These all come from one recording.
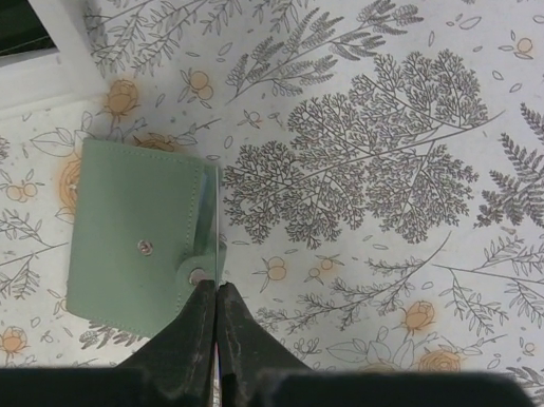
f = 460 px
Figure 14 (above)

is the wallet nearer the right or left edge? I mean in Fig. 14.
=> Left.
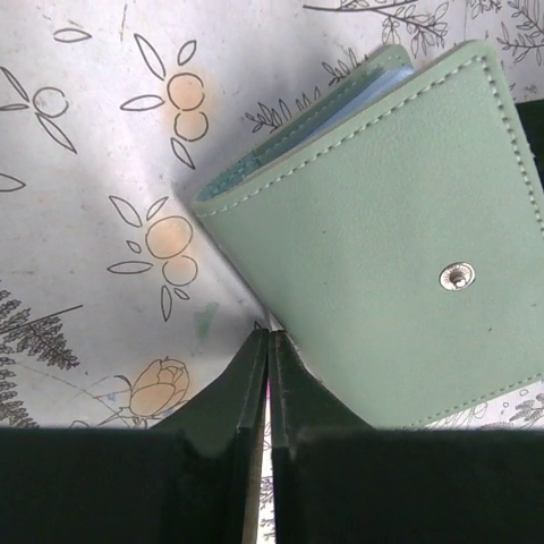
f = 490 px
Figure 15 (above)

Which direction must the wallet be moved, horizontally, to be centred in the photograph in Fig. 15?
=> Left.
